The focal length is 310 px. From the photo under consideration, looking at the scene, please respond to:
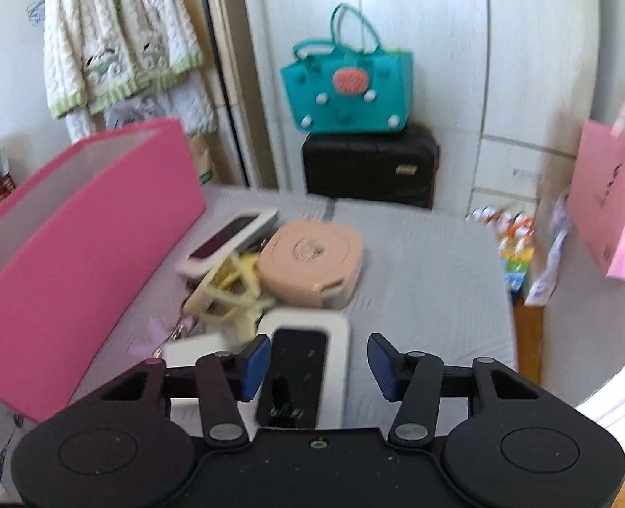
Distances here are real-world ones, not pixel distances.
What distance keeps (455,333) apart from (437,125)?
83.3 centimetres

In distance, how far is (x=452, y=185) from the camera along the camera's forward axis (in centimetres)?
95.0

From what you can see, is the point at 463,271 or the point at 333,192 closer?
the point at 463,271

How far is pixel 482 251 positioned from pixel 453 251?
29 millimetres

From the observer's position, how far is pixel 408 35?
0.681 metres

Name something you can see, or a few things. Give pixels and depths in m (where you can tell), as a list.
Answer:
- dark screen [225,236]: 0.260 m
- black suitcase [368,164]: 0.763 m
- pink paper bag [616,206]
- teal bag [351,93]: 0.679 m
- grey-white quilted bed [427,274]: 0.232 m
- pink box [91,252]: 0.193 m

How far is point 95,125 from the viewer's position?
81.0cm

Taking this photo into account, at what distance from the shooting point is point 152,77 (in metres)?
0.845

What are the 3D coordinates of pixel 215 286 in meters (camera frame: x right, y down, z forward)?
(-0.060, 0.020, 0.185)

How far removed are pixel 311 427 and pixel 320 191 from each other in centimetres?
75.7

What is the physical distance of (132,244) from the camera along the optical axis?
235 mm

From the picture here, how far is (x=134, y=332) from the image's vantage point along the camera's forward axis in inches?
8.51

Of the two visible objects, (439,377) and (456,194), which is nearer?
(439,377)

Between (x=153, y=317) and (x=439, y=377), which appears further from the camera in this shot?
(x=153, y=317)

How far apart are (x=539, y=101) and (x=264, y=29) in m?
0.852

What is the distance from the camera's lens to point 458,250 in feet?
0.815

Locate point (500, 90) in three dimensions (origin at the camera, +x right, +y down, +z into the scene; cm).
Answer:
(53.0, -47.5, 68.5)

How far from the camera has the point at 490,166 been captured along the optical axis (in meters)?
0.854
